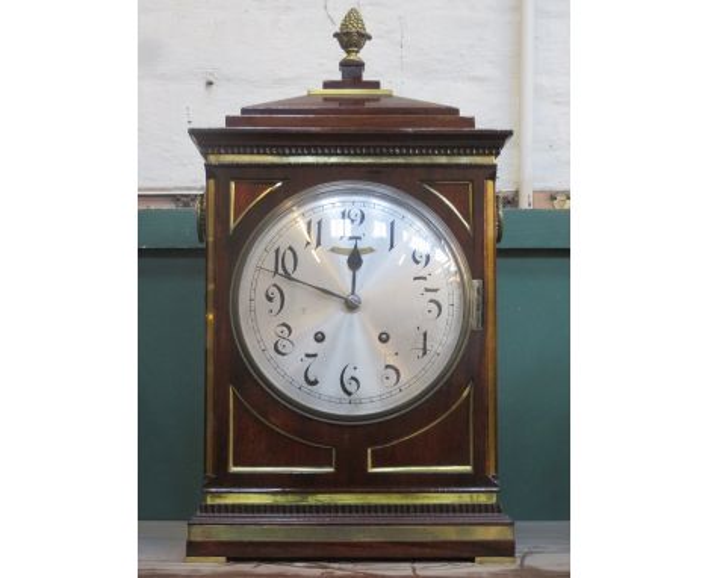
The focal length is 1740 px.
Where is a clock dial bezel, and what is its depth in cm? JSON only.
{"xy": [401, 205], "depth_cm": 153.2}
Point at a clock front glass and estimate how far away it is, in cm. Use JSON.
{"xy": [350, 300], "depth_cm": 151.2}
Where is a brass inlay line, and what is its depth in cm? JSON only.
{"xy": [348, 533], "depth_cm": 149.9}
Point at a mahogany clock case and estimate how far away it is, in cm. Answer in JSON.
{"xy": [347, 460], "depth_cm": 151.3}
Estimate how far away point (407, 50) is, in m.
1.924
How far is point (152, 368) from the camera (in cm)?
185.7
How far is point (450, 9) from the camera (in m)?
1.928
